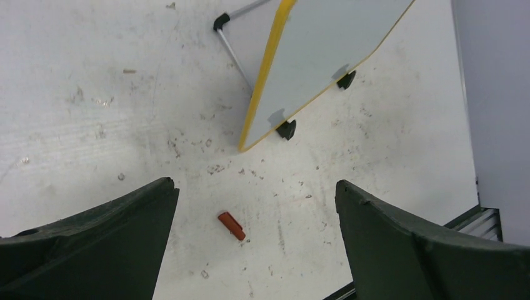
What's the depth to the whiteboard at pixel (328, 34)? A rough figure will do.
Around 22 centimeters
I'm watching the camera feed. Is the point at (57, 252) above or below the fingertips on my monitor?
Below
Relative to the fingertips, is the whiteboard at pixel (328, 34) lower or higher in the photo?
Higher
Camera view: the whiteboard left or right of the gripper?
Right
